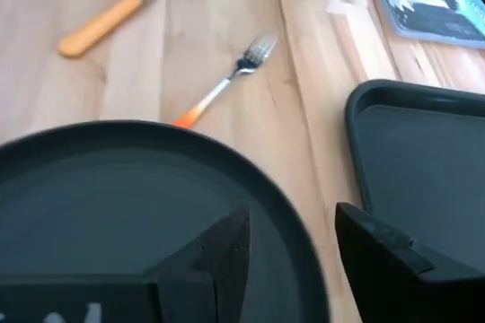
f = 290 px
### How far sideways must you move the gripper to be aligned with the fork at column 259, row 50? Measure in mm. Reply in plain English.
The arm's lateral step to align the jaws with the fork at column 259, row 50 is 24 millimeters to the left.

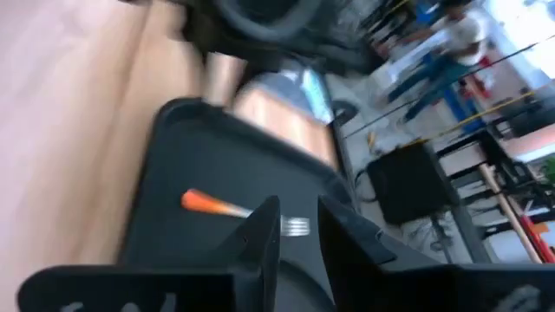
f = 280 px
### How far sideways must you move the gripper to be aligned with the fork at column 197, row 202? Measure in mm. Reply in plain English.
The arm's lateral step to align the jaws with the fork at column 197, row 202 is 96 millimeters to the left.

